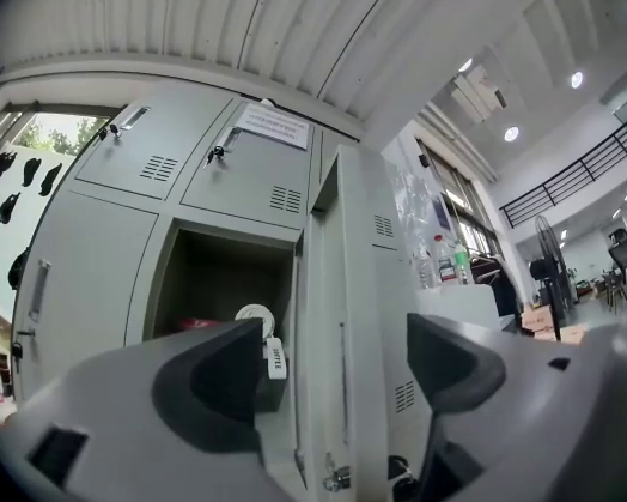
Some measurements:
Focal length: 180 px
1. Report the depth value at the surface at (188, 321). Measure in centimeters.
Somewhere near 35.3 cm.
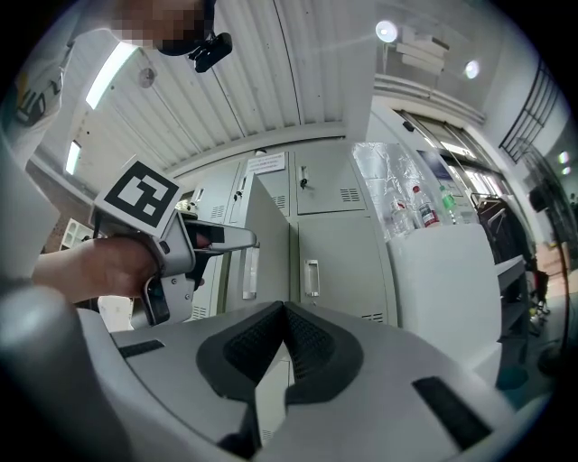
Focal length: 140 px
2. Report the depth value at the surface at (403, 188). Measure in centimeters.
Somewhere near 50.9 cm.
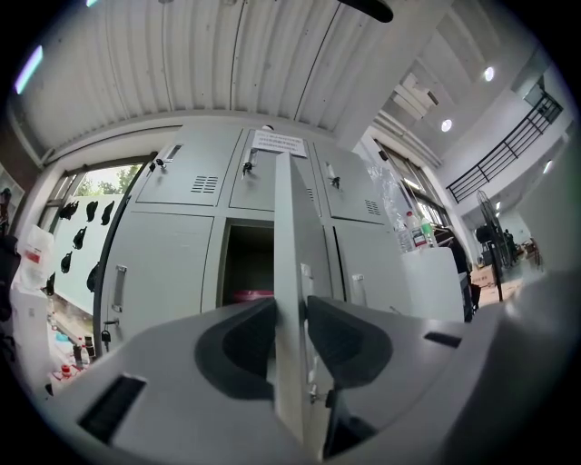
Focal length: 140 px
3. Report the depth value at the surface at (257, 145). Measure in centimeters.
Somewhere near 45.7 cm.
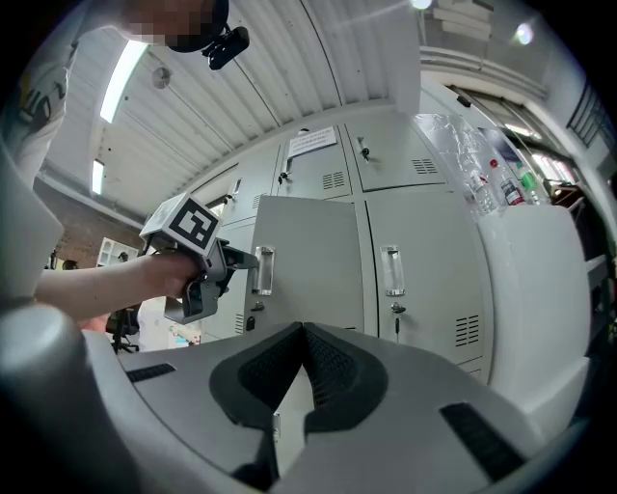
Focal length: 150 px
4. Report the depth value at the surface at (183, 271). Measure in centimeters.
Somewhere near 15.8 cm.
